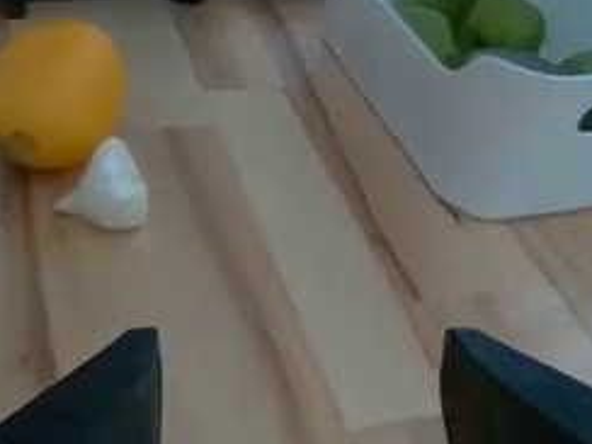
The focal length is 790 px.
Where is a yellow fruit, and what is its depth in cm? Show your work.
Location: (52, 78)
Opposite edges: (0, 148), (108, 40)
Size in pixels = √((108 - 0)² + (148 - 40)²) = 153 px
Real size ≈ 6.5 cm
Depth = focal length · real size / size in pixels = 790 · 6.5 / 153 = 33.6 cm
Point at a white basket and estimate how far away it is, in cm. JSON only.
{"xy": [484, 117], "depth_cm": 32.4}
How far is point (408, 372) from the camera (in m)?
0.289
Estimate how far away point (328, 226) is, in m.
0.342
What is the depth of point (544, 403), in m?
0.081
